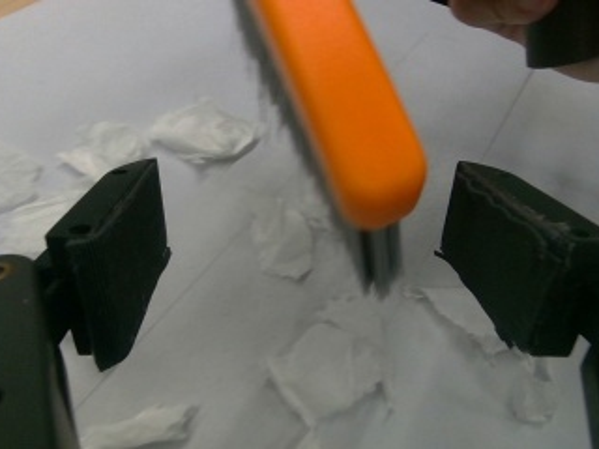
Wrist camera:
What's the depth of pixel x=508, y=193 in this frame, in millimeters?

91 mm.

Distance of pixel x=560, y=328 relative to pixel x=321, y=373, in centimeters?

11.9 cm.

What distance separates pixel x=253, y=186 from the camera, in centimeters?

24.5 cm.

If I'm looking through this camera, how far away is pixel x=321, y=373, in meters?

0.182 m.

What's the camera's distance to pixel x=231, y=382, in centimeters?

17.9 cm.

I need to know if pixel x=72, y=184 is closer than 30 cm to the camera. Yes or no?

Yes.

